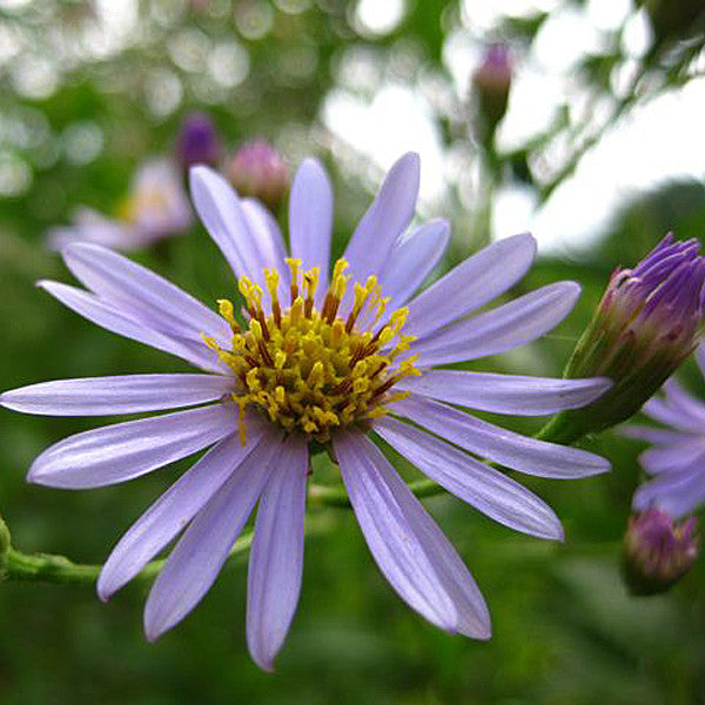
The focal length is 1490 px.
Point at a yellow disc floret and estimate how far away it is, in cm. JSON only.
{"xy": [316, 354], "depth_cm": 8.7}
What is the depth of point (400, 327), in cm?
8.6
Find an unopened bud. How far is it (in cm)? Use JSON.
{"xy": [636, 335], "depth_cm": 7.9}
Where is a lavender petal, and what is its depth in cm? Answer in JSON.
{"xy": [277, 554], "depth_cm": 7.4}
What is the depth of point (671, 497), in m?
0.10
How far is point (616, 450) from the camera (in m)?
0.11
